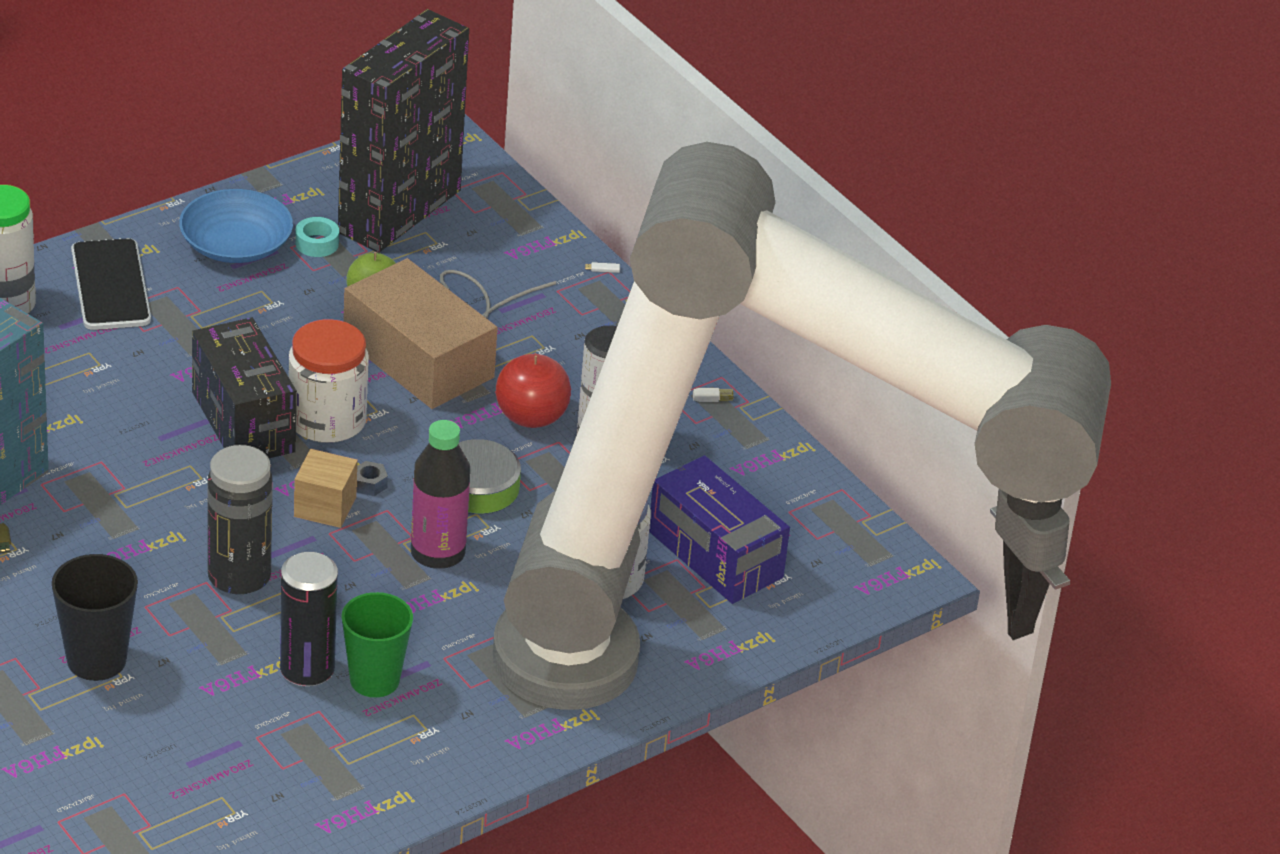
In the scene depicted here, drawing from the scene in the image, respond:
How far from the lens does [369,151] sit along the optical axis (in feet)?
13.40

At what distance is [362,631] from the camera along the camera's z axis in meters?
3.64

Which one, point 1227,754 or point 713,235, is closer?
point 713,235

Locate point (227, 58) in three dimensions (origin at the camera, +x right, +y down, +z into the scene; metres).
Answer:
(-0.610, -0.545, 5.582)

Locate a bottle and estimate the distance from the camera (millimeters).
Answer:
[440,499], 3718 millimeters

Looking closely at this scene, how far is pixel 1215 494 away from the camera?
4.99 m

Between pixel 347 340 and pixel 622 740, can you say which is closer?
pixel 622 740

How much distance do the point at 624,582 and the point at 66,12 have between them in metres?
2.35

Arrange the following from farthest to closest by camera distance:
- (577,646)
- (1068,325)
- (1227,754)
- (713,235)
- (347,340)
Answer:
(1068,325)
(1227,754)
(347,340)
(577,646)
(713,235)

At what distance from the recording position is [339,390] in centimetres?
386.3

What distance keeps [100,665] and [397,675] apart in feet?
0.93

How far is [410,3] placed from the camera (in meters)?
5.73

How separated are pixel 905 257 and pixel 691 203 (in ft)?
2.22

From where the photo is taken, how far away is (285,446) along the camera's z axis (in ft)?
12.75

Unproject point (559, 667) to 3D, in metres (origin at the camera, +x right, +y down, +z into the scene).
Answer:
(-0.077, 0.231, 3.631)

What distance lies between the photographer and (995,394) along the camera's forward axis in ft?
10.88

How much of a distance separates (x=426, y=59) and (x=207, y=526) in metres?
0.60

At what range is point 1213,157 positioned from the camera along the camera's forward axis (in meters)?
5.58
